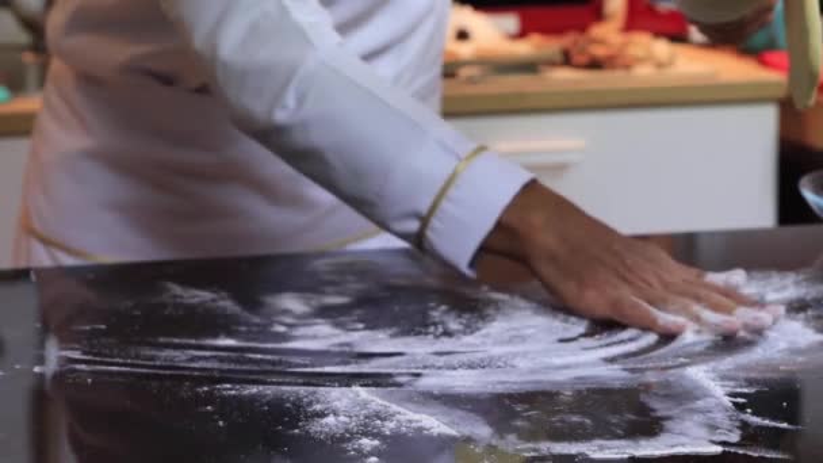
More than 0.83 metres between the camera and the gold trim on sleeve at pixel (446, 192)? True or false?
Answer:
true
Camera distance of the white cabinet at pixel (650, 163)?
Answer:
3.31 metres
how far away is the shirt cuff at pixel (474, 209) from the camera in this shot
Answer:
1.91 metres
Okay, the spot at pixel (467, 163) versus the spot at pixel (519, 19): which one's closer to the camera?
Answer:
the spot at pixel (467, 163)
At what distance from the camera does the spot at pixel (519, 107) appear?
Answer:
3.22 metres
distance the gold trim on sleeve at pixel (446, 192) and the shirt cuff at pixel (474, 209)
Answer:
0.03 metres
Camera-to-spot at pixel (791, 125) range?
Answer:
3.36 metres
